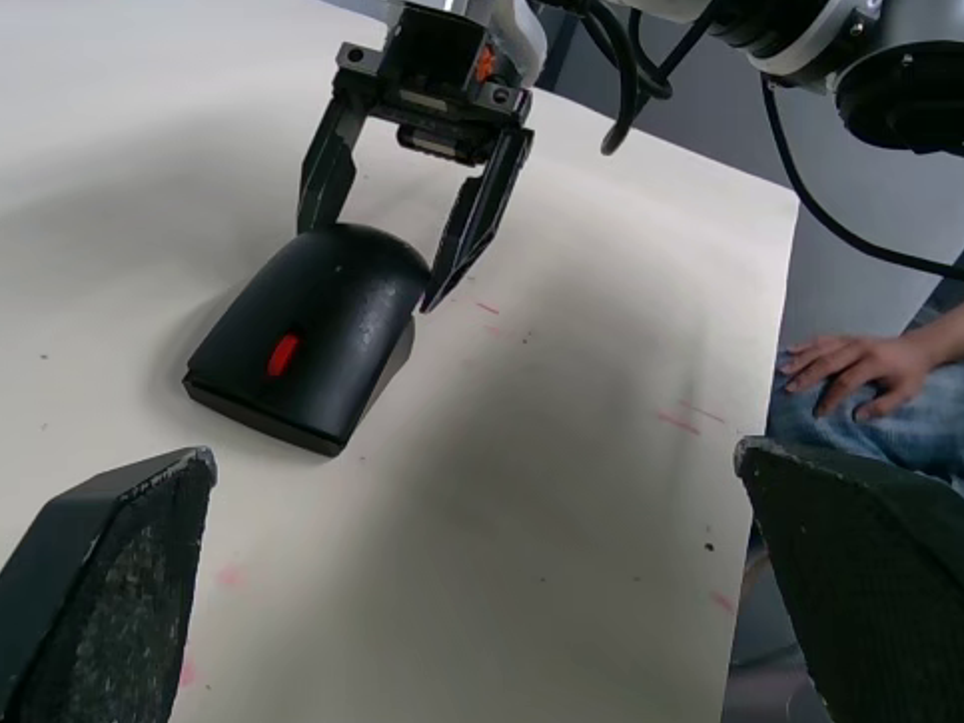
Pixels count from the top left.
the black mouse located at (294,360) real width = 59 mm.
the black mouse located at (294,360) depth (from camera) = 257 mm.
